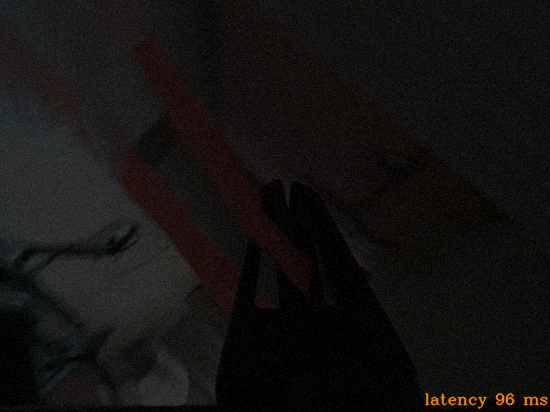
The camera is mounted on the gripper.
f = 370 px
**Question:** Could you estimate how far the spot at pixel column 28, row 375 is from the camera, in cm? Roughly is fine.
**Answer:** 29 cm

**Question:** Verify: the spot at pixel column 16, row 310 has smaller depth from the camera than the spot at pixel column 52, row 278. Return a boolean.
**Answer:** true

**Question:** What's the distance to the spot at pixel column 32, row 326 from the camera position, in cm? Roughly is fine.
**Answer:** 32 cm

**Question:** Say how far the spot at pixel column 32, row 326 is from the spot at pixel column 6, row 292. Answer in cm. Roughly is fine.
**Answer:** 4 cm

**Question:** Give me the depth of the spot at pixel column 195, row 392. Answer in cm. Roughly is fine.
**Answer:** 248 cm

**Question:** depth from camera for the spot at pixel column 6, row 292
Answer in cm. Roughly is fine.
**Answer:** 30 cm

